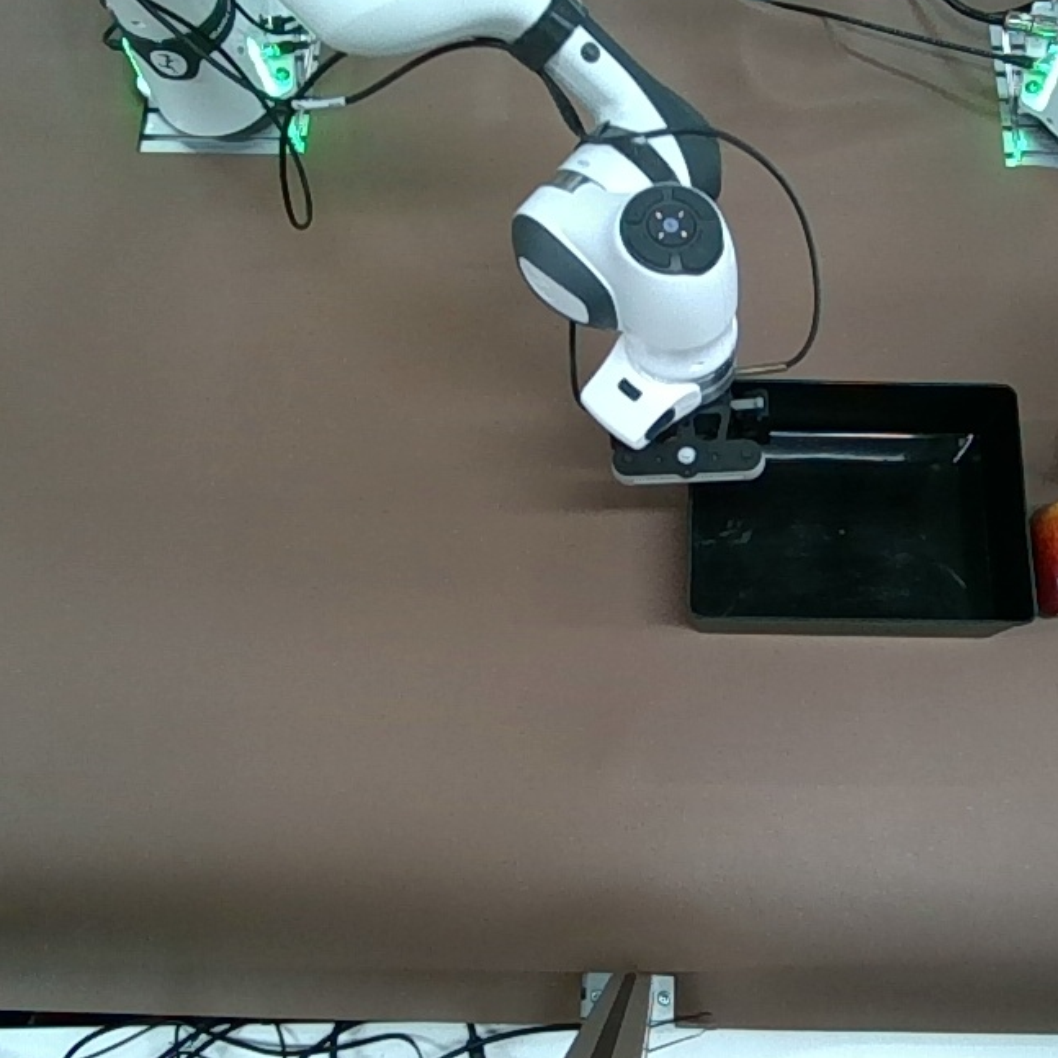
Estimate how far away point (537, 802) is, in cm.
101.9
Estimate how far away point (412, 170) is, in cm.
125.8
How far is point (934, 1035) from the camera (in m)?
0.959
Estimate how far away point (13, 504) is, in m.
1.117
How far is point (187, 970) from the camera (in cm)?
97.1
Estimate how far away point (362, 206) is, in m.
1.233
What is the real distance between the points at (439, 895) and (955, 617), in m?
0.571
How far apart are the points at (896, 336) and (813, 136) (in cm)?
27.4
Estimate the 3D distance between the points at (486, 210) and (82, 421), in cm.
49.9
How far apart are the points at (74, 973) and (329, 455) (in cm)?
54.0
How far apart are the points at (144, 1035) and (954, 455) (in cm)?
95.9
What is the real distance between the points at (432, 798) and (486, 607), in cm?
19.2
